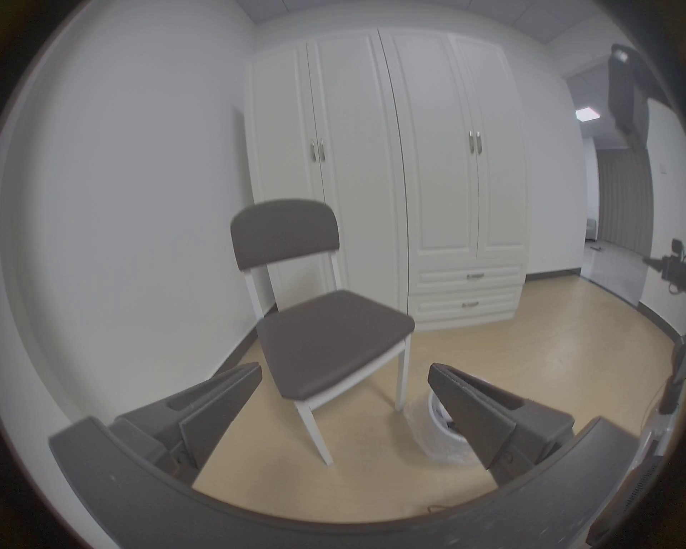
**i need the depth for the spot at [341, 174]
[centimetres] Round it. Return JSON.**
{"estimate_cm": 83}

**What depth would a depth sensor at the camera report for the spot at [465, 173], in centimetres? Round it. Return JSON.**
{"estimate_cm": 75}

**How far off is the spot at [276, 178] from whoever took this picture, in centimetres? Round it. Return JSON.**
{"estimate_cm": 86}

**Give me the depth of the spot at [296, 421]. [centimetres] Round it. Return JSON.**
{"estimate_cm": 61}

